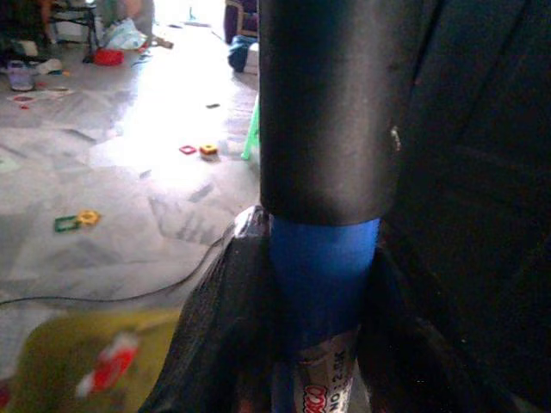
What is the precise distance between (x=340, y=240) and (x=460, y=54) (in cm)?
70.7

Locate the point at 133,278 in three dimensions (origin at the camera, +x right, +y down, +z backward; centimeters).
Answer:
(-42.6, 23.1, -105.0)

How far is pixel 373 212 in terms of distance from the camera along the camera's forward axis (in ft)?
0.21

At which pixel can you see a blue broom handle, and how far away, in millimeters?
[321,275], 66 millimeters

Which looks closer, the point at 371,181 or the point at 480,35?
the point at 371,181

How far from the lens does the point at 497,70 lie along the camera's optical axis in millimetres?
622

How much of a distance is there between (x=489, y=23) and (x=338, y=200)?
70.7cm

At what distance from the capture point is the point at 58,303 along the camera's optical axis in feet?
3.08

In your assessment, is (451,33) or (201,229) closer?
(451,33)

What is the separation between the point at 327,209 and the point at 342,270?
0.043ft

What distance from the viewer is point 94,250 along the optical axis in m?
1.11

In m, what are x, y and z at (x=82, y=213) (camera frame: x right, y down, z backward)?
(-0.688, 0.043, -1.242)

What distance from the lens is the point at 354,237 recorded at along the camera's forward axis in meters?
0.06

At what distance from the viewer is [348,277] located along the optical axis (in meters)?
0.07

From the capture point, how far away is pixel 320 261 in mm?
65

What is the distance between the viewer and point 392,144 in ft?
0.21

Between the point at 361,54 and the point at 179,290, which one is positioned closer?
the point at 361,54
